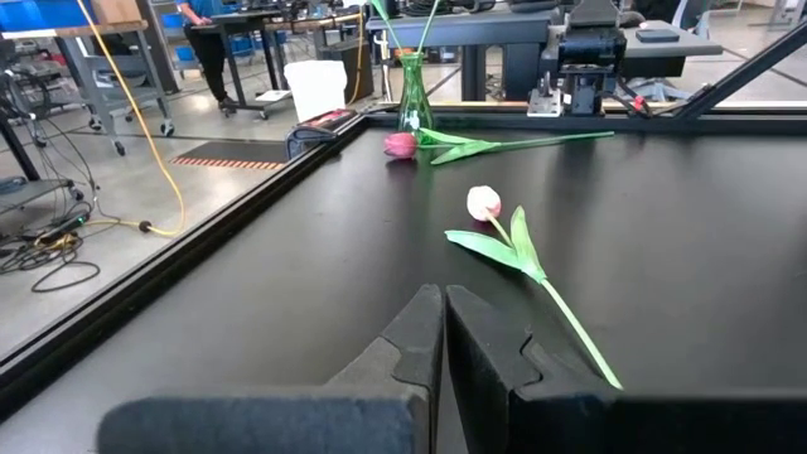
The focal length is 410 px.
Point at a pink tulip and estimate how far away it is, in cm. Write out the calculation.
Pixel: (483, 197)
Edges: (467, 203), (501, 203)
Span in the image = 501 − 467 = 34 px
True span ≈ 3.3 cm
Depth = focal length × true span ÷ span in the image = 410 × 3.3 ÷ 34 = 39.8 cm
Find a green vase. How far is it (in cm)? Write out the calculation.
Pixel: (416, 119)
Edges: (416, 53), (416, 136)
Span in the image = 136 − 53 = 83 px
True span ≈ 11.6 cm
Depth = focal length × true span ÷ span in the image = 410 × 11.6 ÷ 83 = 57.3 cm
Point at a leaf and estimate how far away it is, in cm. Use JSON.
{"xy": [472, 240], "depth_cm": 36.5}
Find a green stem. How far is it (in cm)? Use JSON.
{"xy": [595, 353], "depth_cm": 24.8}
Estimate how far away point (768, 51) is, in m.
0.534
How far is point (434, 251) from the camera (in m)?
0.374
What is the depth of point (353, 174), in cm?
54.9
